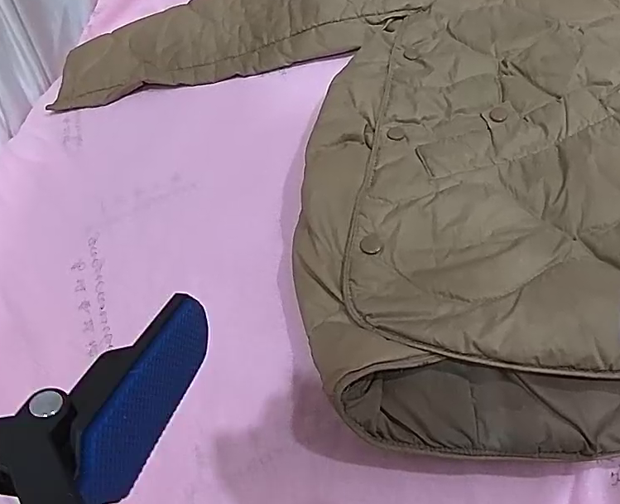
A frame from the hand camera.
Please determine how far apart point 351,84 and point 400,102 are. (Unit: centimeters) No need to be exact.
The distance from point 351,84 to point 400,102 is 4cm.

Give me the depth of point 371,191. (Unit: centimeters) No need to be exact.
From where the picture was taken, point 371,191 is about 32cm away.

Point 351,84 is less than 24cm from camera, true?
no

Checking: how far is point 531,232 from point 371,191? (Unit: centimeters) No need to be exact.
The direct distance between point 531,232 and point 371,191 works out to 10cm.

